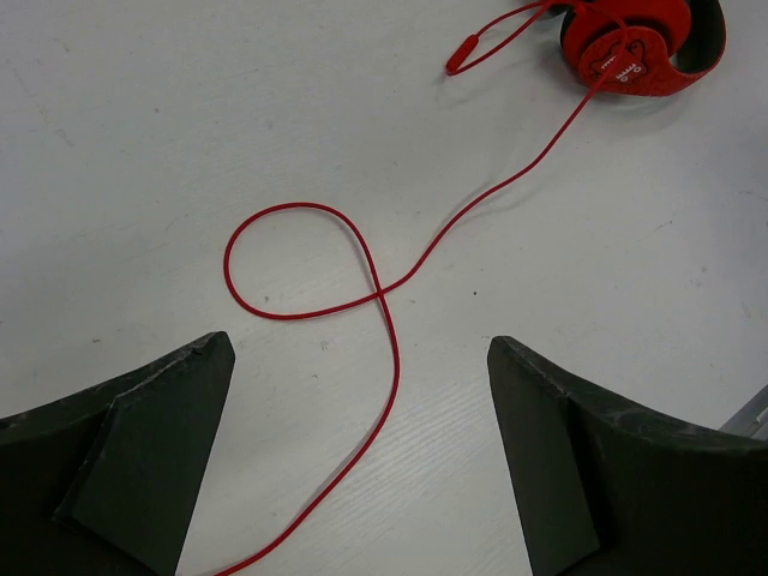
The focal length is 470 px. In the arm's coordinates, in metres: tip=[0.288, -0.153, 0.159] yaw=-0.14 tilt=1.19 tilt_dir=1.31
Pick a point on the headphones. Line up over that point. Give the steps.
Headphones: at (630, 47)
Going straight down, the gripper lands at: (298, 385)
Offset right in the picture ≈ 0.220 m
Offset up in the picture ≈ 0.245 m
Picture right, in the arm's axes = (cos(yaw), sin(yaw)) = (cos(-0.14), sin(-0.14)) = (0.990, -0.140)
Picture up, in the arm's axes = (-sin(yaw), cos(yaw)) = (0.140, 0.990)
Move = offset right · picture right + offset up · picture up = 0.220 · (0.990, -0.140) + 0.245 · (0.140, 0.990) = (0.252, 0.212) m
New position = tip + move = (0.288, -0.153) + (0.252, 0.212) = (0.540, 0.059) m
Distance to move = √(0.252² + 0.212²) = 0.329 m
Lined up to begin with (within 0.02 m)? 0.329 ≥ 0.02, so no
